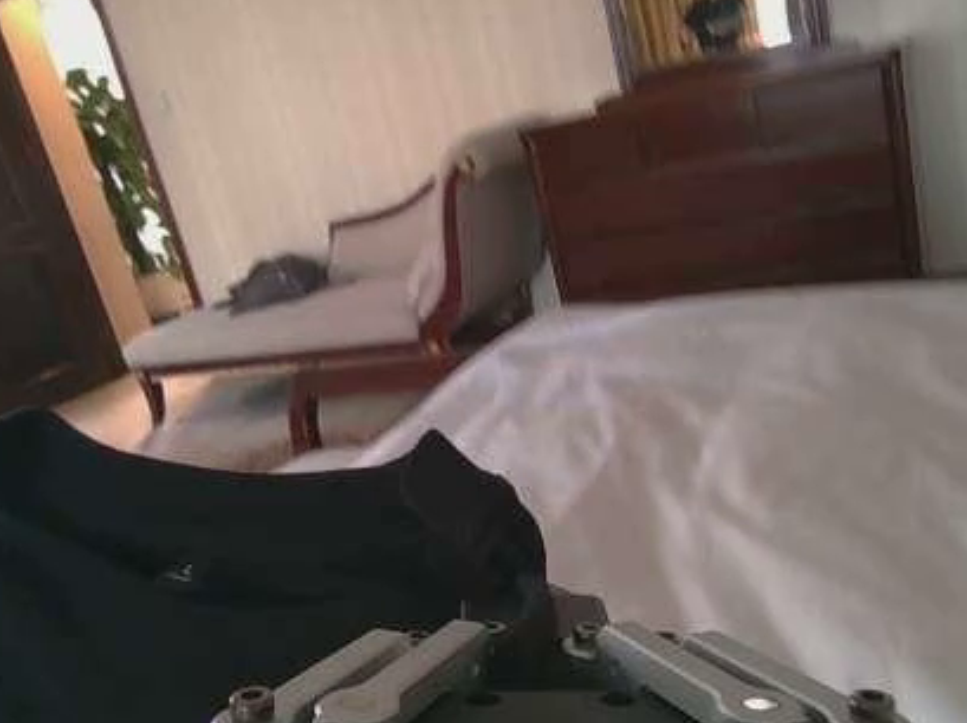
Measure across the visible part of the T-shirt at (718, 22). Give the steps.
Real span ≈ 20.1 cm
Endpoints: (684, 22), (745, 22)
Span in the image = 745 − 684 = 61 px
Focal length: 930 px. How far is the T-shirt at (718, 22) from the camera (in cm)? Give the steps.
Distance from the camera = focal length × real span / span in the image = 930 × 20.1 / 61 = 306.4 cm
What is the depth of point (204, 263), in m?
4.511
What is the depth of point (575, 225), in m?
3.092
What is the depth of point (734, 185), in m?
2.811
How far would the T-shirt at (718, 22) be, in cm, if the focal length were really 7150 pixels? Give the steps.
Distance from the camera = focal length × real span / span in the image = 7150 × 20.1 / 61 = 2356.0 cm
